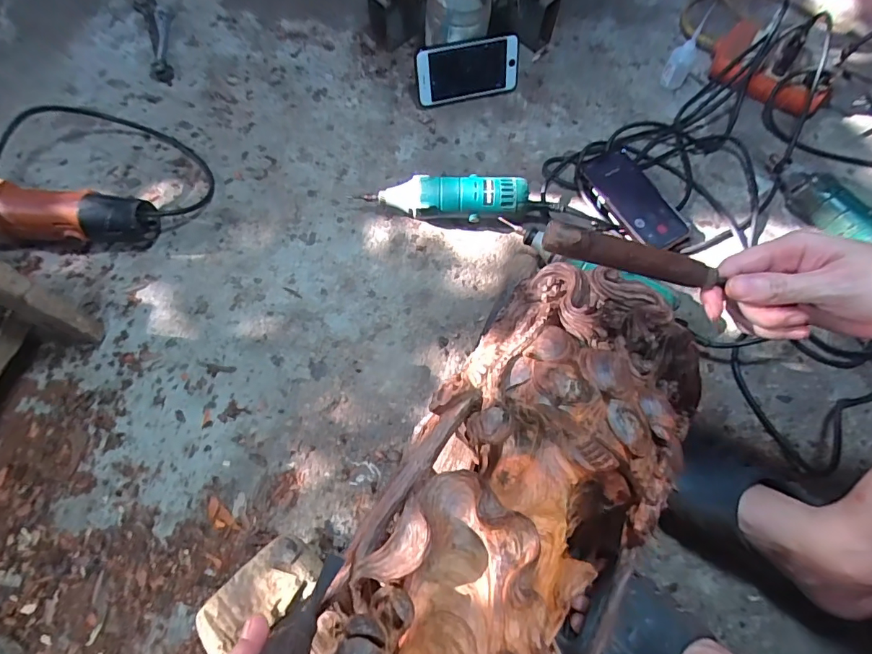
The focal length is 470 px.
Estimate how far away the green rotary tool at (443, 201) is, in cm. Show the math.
Edges: (359, 197), (528, 197)
Actual size across the view ≈ 22.3 cm
Apparent size = 528 - 359 = 169 px
Distance from the camera = focal length · actual size / apparent size = 470 · 22.3 / 169 = 62.0 cm
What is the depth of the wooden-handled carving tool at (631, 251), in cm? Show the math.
Edges: (542, 235), (720, 278)
Actual size across the view ≈ 12.2 cm
Apparent size = √((720 - 542)² + (278 - 235)²) = 183 px
Distance from the camera = focal length · actual size / apparent size = 470 · 12.2 / 183 = 31.3 cm
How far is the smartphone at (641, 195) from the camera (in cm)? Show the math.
Edges: (595, 157), (673, 248)
Actual size across the view ≈ 16.6 cm
Apparent size = √((673 - 595)² + (248 - 157)²) = 120 px
Distance from the camera = focal length · actual size / apparent size = 470 · 16.6 / 120 = 65.0 cm
